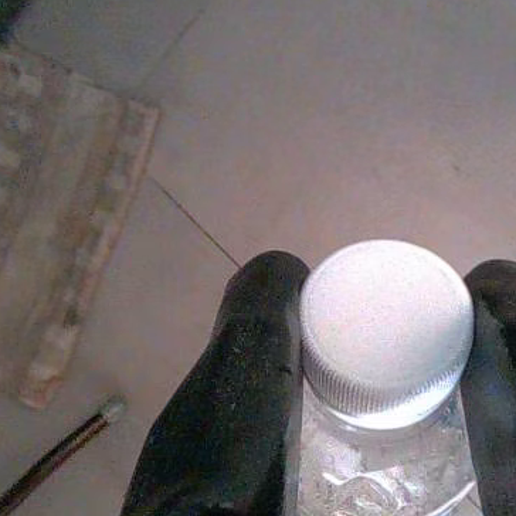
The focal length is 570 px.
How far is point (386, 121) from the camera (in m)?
0.656
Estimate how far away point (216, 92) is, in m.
0.698
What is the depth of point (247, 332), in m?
0.074
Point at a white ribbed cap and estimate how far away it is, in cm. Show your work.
Pixel: (387, 313)
Edge pixels: (387, 240), (387, 428)
Size in the image = 428 - 240 = 188 px
True size ≈ 2.9 cm
Depth = focal length × true size / size in the image = 570 × 2.9 / 188 = 8.8 cm
